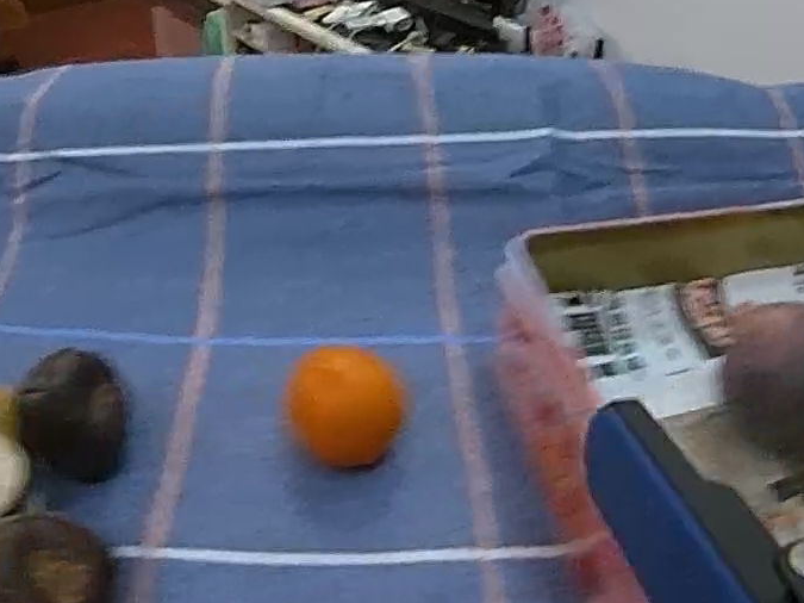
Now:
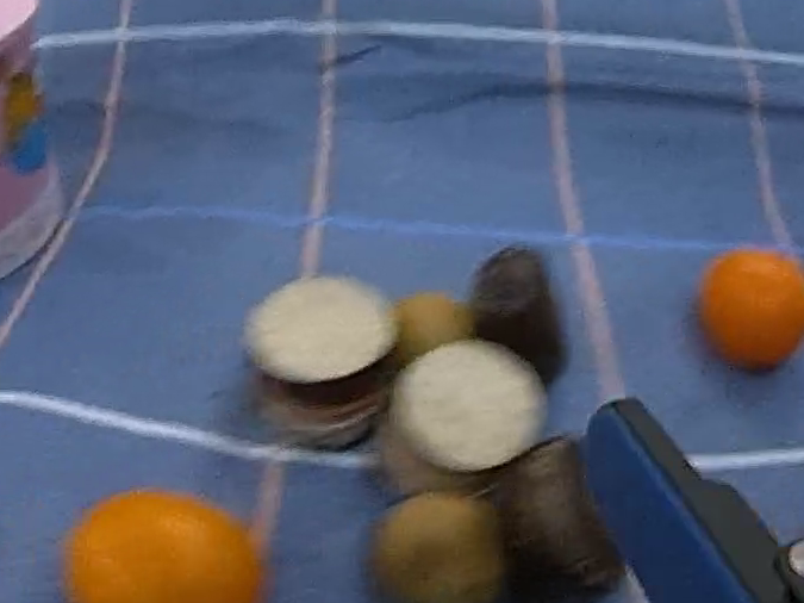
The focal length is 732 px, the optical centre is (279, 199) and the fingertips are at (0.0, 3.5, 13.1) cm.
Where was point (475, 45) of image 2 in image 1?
[145, 162]
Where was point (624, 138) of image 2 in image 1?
[289, 238]
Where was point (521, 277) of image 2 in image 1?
[57, 372]
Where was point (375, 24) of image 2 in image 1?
[61, 150]
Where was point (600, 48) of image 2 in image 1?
[267, 152]
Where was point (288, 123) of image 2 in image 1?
out of view
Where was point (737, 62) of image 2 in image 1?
[421, 148]
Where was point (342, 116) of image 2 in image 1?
[28, 234]
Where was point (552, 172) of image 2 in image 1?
[199, 276]
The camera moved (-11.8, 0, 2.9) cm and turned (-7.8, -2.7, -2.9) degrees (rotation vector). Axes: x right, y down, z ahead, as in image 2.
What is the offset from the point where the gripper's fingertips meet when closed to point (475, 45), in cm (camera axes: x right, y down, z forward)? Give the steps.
Same point in image 1: (145, 162)
Lens distortion: small
Corrected for the turn = (145, 162) rotated by (7.8, 2.7, 2.9) degrees = (183, 55)
Parallax in x = 183 − 475 = -292 px
Pixels from centre = 183 − 279 = -96 px
Depth = (focal length × move right − pixels from centre × move ahead) ÷ parallax = (732 × (-11.8) − (-96) × 2.9) ÷ (-292) = (-8637.6 − (-278.4)) ÷ (-292) = -8359.2 ÷ (-292) = 28.6 cm
Right of the camera ≈ 8.0 cm
Down from the camera ≈ -6.2 cm
Offset = (right, down, depth) − fingertips = (8.0, -6.2, 28.6) − (0.0, 3.5, 13.1) = (8.0, -9.7, 15.5) cm
Between the fingers? no
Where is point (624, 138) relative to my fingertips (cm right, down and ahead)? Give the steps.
Same point in image 1: (289, 238)
Lens distortion: too large to triangulate
Estimated depth ≈ 26.0 cm
Right of the camera ≈ 13.4 cm
Down from the camera ≈ -2.3 cm
Offset = (right, down, depth) − fingertips = (13.4, -2.3, 26.0) − (0.0, 3.5, 13.1) = (13.4, -5.8, 12.9) cm
Between the fingers? no
